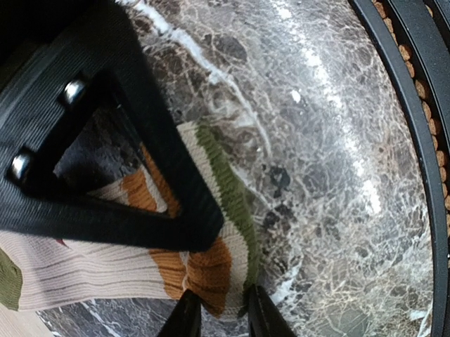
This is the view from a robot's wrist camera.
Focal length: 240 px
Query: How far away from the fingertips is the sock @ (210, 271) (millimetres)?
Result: Approximately 20 millimetres
